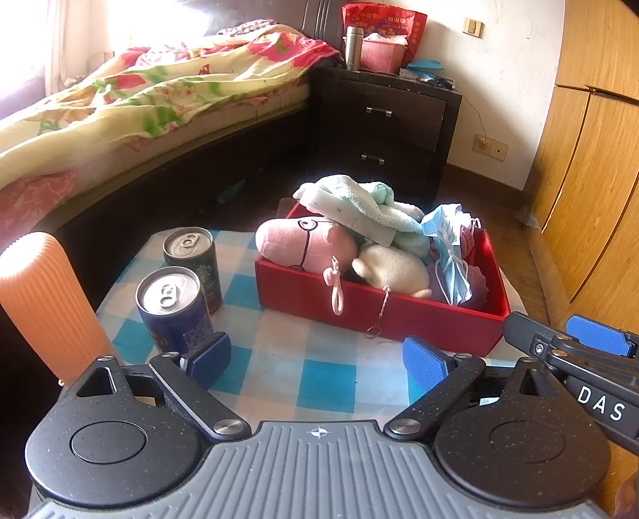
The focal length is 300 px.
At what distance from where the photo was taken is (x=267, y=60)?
2.759ft

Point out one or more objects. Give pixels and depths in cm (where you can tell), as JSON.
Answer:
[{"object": "dark nightstand", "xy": [383, 132], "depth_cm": 97.5}, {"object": "pink plush", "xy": [304, 244], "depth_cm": 29.0}, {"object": "bed", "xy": [140, 104], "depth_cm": 42.7}, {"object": "cream plush", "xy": [391, 270], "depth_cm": 28.3}, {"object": "wooden wardrobe", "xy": [591, 160]}, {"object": "orange ribbed cylinder", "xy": [44, 300]}]

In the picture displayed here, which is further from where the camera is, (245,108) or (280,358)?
(245,108)

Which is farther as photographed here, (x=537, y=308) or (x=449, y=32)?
(x=449, y=32)

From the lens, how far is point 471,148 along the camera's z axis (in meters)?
1.202

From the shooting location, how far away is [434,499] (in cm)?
3.9

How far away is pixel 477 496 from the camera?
3.8cm

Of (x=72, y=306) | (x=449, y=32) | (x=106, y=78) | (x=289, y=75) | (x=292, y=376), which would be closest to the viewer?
(x=72, y=306)

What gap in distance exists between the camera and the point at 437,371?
0.329 ft

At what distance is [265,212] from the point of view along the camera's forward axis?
1015 millimetres

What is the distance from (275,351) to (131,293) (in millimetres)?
211

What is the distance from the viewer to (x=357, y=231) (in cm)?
29.2

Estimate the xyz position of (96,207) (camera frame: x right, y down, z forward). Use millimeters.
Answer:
(-390, -109, 409)

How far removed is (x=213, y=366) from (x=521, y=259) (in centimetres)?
115.7

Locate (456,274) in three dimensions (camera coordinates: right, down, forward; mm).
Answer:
(141, 4, 287)

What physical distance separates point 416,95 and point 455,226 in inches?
32.20

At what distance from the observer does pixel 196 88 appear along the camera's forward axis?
22.28 inches

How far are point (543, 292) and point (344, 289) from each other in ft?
2.946
